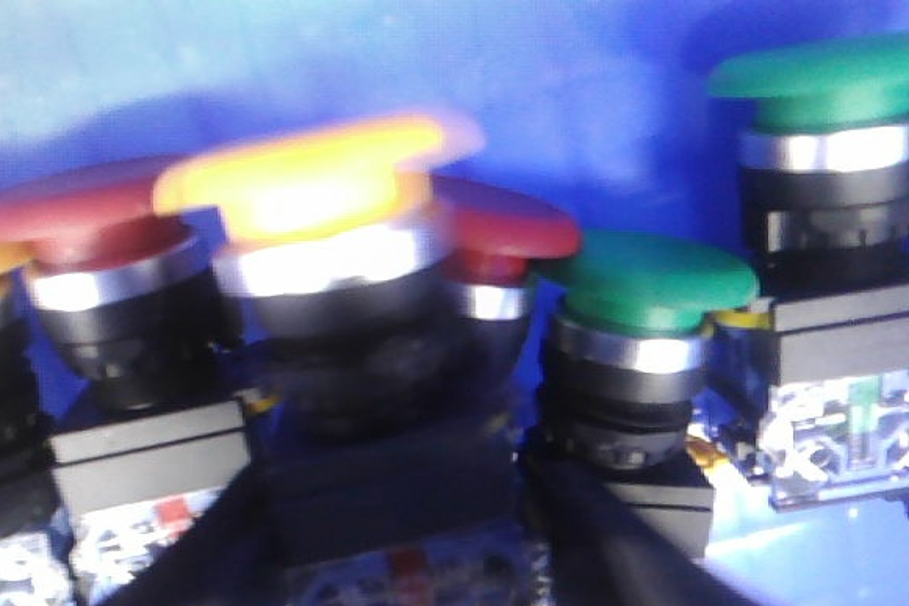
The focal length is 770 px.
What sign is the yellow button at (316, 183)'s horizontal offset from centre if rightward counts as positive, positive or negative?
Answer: Negative.
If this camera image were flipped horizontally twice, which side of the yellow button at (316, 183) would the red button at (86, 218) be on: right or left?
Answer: Left.
